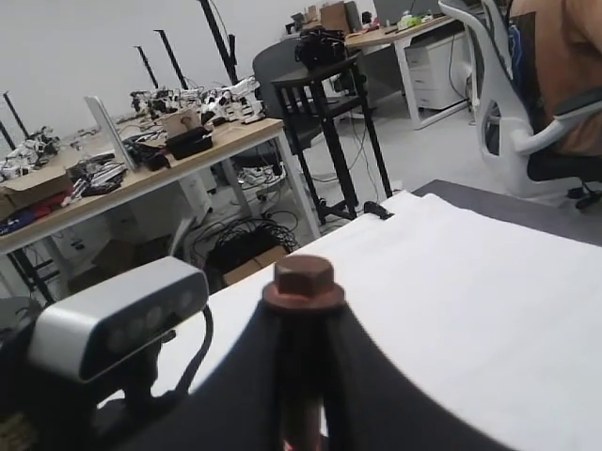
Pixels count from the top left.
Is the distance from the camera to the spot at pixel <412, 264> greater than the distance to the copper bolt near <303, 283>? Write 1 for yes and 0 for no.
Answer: 1
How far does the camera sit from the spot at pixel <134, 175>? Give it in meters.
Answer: about 1.776 meters
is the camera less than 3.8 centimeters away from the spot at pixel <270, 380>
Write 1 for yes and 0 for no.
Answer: 0
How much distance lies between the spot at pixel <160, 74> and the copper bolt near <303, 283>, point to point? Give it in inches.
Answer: about 151.2 inches
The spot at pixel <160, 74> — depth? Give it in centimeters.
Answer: about 363.2 centimeters
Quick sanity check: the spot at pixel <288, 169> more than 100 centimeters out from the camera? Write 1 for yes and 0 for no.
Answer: 1
